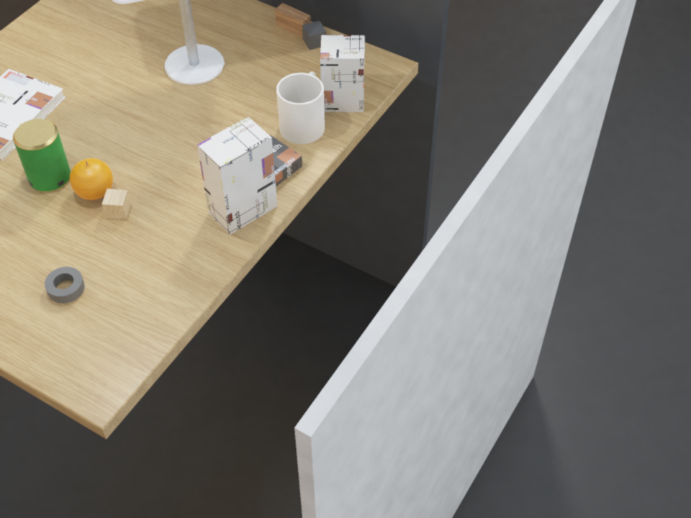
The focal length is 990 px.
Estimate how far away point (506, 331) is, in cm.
181.6
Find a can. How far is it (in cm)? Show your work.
Pixel: (42, 155)
Endpoints: (30, 119), (53, 190)
Size in pixels = √((53 - 30)² + (190 - 119)²) = 75 px
True size ≈ 12.5 cm
Distance from the camera = focal length · true size / size in pixels = 990 · 12.5 / 75 = 165.0 cm
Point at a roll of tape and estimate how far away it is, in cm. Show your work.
Pixel: (68, 292)
Endpoints: (47, 290), (82, 279)
Size in pixels = √((82 - 47)² + (290 - 279)²) = 37 px
True size ≈ 5.7 cm
Distance from the camera = focal length · true size / size in pixels = 990 · 5.7 / 37 = 152.5 cm
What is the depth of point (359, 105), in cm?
181.7
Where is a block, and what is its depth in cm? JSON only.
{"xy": [313, 34], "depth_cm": 191.6}
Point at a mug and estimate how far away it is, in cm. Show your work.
Pixel: (303, 115)
Endpoints: (299, 73), (303, 143)
Size in pixels = √((303 - 299)² + (143 - 73)²) = 70 px
True size ≈ 12.4 cm
Distance from the camera = focal length · true size / size in pixels = 990 · 12.4 / 70 = 175.4 cm
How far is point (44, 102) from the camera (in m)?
1.818
